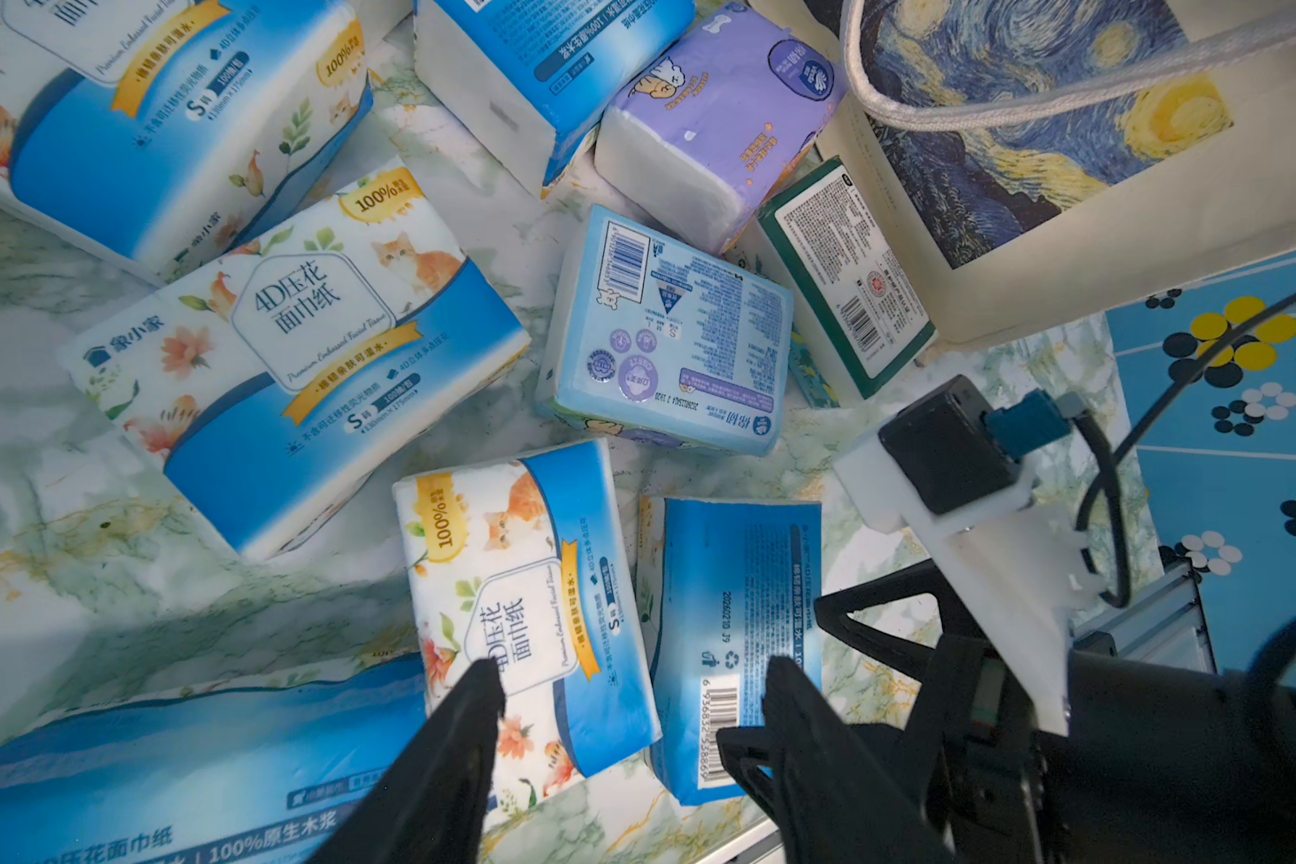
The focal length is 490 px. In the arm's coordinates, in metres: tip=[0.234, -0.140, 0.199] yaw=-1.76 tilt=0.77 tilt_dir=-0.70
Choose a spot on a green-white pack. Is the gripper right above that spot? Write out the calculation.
Green-white pack: pixel (848, 279)
Spot straight below the gripper: (501, 591)
Error right in the image ≈ 0.219 m
Error up in the image ≈ 0.170 m
Image right, in the arm's axes = (cos(yaw), sin(yaw)) = (cos(-1.76), sin(-1.76)) = (-0.188, -0.982)
Image up, in the arm's axes = (-sin(yaw), cos(yaw)) = (0.982, -0.188)
Move = error right * image right + error up * image up = 0.219 * (-0.188, -0.982) + 0.170 * (0.982, -0.188) = (0.126, -0.247) m
Goal = tip + move = (0.234, -0.140) + (0.126, -0.247) = (0.360, -0.387) m
Length of the move = sqrt(0.126^2 + (-0.247)^2) = 0.277 m
Lined up (within 0.02 m)? 0.277 >= 0.02, so no
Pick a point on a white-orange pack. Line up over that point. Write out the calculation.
White-orange pack: pixel (523, 601)
Spot straight below the gripper: (501, 591)
Error right in the image ≈ 0.009 m
Error up in the image ≈ -0.004 m
Image right, in the arm's axes = (cos(yaw), sin(yaw)) = (cos(-1.76), sin(-1.76)) = (-0.188, -0.982)
Image up, in the arm's axes = (-sin(yaw), cos(yaw)) = (0.982, -0.188)
Move = error right * image right + error up * image up = 0.009 * (-0.188, -0.982) + (-0.004) * (0.982, -0.188) = (-0.006, -0.008) m
Goal = tip + move = (0.234, -0.140) + (-0.006, -0.008) = (0.228, -0.148) m
Length of the move = sqrt((-0.006)^2 + (-0.008)^2) = 0.010 m
Already lined up (within 0.02 m)? 0.010 < 0.02, so yes
